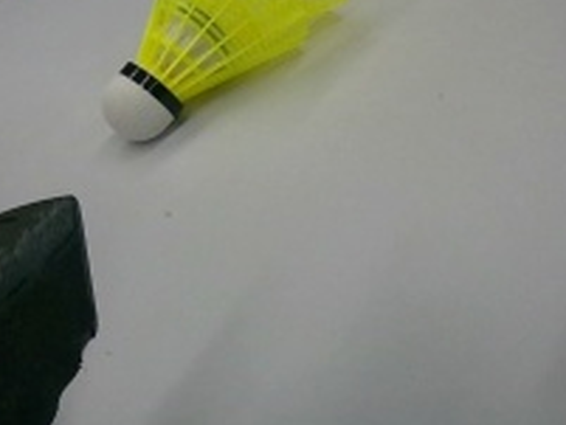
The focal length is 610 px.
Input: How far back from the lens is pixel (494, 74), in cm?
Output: Estimated at 21.4 centimeters.
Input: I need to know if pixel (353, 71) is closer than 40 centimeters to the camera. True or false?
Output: true
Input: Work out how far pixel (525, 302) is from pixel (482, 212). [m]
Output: 0.033 meters
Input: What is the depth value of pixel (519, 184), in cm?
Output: Around 17.3 centimeters.
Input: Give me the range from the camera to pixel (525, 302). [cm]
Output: I'd say 14.4 centimeters.
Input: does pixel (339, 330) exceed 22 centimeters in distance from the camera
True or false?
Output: false
